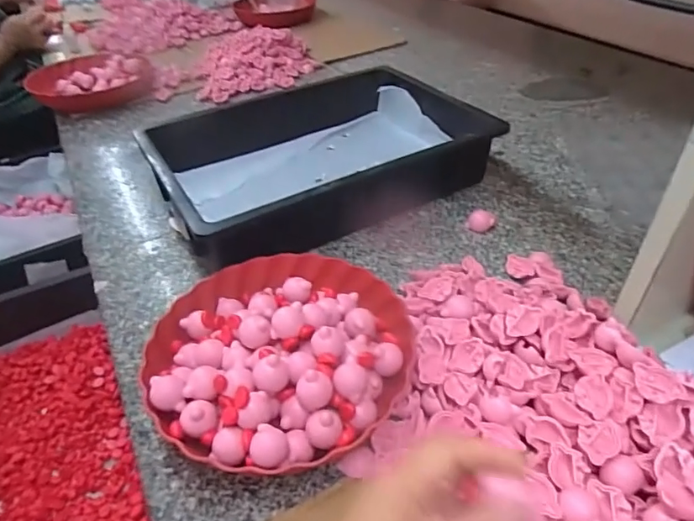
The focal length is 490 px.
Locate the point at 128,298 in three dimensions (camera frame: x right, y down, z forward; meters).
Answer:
(-0.251, 0.044, 0.565)

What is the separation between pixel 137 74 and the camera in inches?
39.59

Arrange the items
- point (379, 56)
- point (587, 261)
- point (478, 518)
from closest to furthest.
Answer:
point (478, 518)
point (587, 261)
point (379, 56)

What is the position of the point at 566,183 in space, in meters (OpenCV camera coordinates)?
(0.318, -0.111, 0.714)

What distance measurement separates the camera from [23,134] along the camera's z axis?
120.5 cm

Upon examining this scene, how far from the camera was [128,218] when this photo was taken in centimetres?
68.8

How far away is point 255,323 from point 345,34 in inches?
43.60

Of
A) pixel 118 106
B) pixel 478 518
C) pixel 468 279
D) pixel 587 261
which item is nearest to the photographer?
pixel 478 518

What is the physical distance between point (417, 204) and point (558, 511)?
0.424 m

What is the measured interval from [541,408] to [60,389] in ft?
2.231

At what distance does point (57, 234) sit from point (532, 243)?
85.5cm

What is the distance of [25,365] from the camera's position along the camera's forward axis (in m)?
0.764

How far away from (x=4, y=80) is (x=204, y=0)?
0.603 meters

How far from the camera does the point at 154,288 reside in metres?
0.577

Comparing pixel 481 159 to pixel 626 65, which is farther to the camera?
pixel 626 65

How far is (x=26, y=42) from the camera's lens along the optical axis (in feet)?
3.797

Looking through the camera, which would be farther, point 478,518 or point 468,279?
point 468,279

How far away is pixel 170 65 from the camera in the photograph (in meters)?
1.065

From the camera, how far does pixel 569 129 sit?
2.698 feet

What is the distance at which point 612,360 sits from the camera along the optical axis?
0.416m

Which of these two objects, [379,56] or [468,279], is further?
[379,56]

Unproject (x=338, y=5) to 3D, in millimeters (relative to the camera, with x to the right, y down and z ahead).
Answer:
(-25, -734, 1420)

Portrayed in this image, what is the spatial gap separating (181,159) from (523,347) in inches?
21.51
